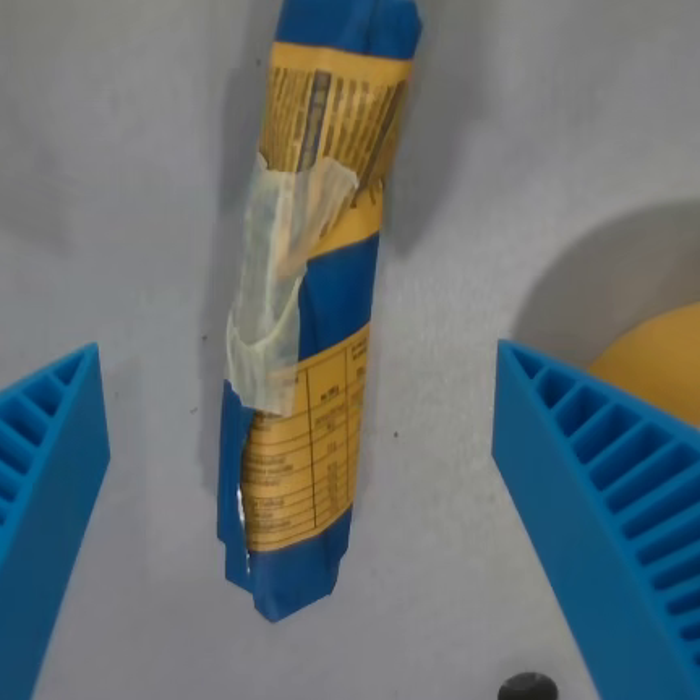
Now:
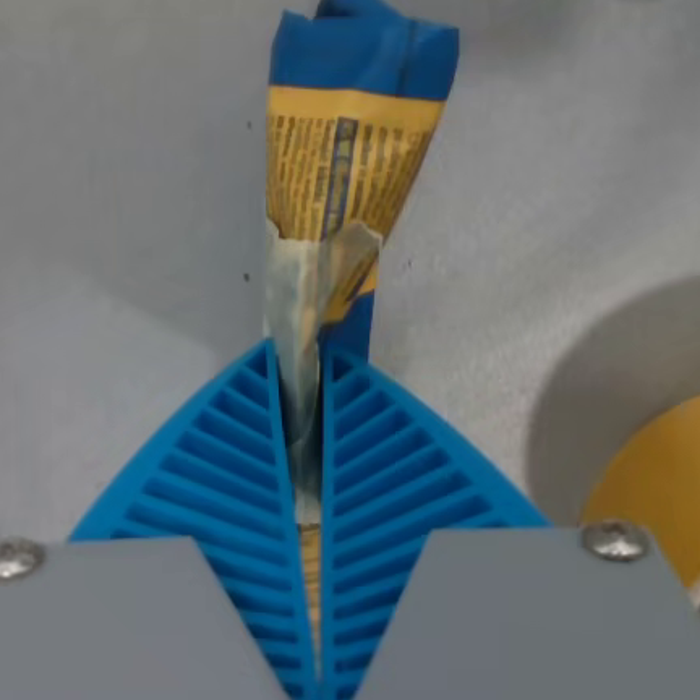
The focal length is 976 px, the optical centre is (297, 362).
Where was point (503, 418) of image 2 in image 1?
[484, 339]
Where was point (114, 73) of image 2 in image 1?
[134, 13]
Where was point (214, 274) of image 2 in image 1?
[223, 201]
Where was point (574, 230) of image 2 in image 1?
[551, 165]
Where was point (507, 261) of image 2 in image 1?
[490, 193]
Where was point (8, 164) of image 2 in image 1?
[37, 96]
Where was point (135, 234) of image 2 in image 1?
[151, 162]
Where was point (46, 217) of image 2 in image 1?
[70, 146]
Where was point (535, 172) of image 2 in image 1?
[516, 110]
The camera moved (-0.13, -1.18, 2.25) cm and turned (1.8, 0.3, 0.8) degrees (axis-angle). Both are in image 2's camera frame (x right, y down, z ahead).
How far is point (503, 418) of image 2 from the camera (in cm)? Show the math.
In image 1: (484, 339)
Lens distortion: small
Corrected for the turn = (484, 339) rotated by (-1.8, -0.3, -0.8) degrees = (479, 367)
Disparity in y = 367 - 418 = -51 px
Pixels from centre = 367 - 362 = 5 px
Depth = (focal length × move down - pixels from centre × move ahead) / disparity = (976 × (-1.18) - 5 × 2.25) / (-51) = (-1151.68 - 11.25) / (-51) = -1162.93 / (-51) = 22.8 cm
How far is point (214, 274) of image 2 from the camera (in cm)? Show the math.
In image 1: (223, 201)
Lens distortion: small
Corrected for the turn = (223, 201) rotated by (-1.8, -0.3, -0.8) degrees = (216, 233)
Disparity in y = 233 - 274 = -41 px
Pixels from centre = 233 - 362 = -129 px
Depth = (focal length × move down - pixels from centre × move ahead) / disparity = (976 × (-1.18) - (-129) × 2.25) / (-41) = (-1151.68 - (-290.25)) / (-41) = -861.43 / (-41) = 21.0 cm
